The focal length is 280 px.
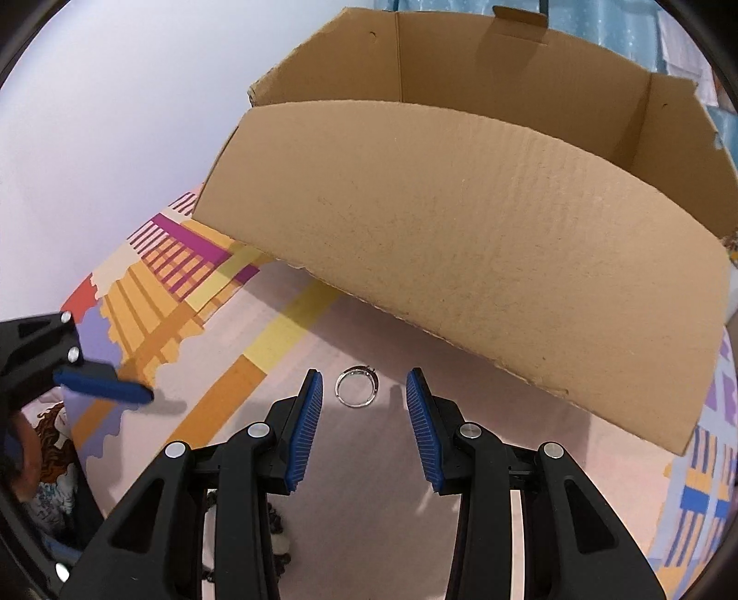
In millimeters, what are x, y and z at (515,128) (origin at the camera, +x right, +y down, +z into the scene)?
(61, -72, 84)

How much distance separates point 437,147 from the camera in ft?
0.318

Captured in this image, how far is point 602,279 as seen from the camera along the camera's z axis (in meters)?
0.069

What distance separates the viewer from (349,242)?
110 mm

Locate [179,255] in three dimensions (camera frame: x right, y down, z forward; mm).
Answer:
(-191, -57, 249)

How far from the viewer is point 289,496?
0.379 feet

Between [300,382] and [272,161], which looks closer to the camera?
[272,161]

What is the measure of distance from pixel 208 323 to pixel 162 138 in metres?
0.579

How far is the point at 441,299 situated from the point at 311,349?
9.9 cm

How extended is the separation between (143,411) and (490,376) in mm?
228

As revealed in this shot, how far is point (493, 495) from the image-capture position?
52 mm

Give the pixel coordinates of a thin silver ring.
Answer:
(358, 388)

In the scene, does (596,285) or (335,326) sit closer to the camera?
(596,285)

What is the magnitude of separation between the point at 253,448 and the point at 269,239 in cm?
9.5

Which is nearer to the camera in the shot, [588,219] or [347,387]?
[588,219]

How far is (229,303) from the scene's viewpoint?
0.652 feet

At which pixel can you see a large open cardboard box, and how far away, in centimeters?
(461, 277), 9.1 centimeters

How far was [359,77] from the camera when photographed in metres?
0.224

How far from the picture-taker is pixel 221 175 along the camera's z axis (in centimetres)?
15.5
